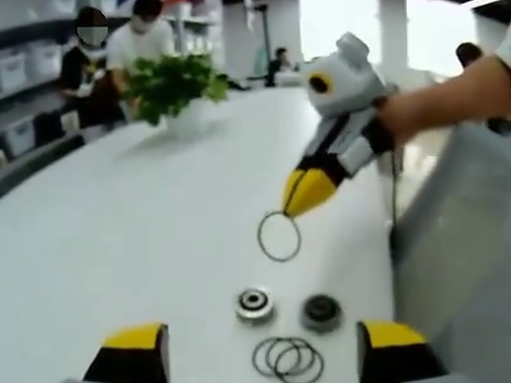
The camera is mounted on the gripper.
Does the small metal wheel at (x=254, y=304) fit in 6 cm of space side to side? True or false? true
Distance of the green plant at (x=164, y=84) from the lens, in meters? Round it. 0.71 m
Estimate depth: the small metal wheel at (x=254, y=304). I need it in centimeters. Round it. 25 cm
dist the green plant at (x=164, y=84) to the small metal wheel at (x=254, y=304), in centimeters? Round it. 71 cm
